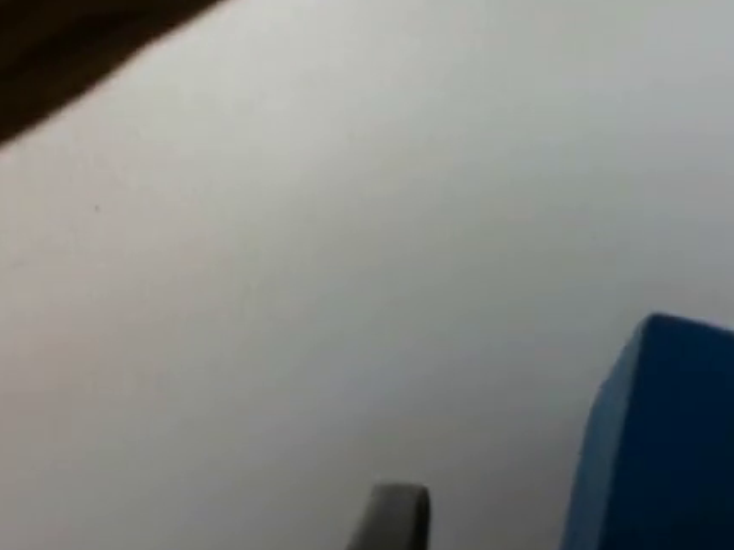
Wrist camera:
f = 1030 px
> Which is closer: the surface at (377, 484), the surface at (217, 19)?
the surface at (377, 484)
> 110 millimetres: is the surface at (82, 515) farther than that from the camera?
yep
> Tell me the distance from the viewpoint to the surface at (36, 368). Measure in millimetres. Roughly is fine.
It's roughly 192 millimetres from the lens.
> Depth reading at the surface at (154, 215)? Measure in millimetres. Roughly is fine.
It's roughly 204 millimetres from the lens.
